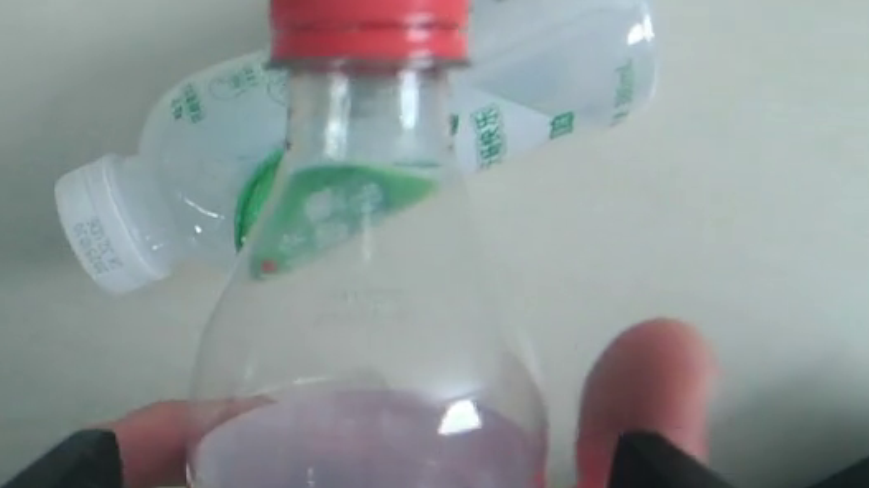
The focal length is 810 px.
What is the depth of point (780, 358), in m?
0.290
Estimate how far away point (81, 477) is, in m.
0.099
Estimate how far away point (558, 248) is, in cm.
28.6
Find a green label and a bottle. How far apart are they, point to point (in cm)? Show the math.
Green label: at (330, 201), depth: about 11.4 cm
Bottle: at (561, 20), depth: about 21.9 cm
Offset across the image: about 8.1 cm
Depth offset = 21.9 - 11.4 = 10.5 cm
Total distance = sqrt(offset across the image^2 + depth offset^2) = sqrt(8.1^2 + 10.5^2) = 13.3 cm
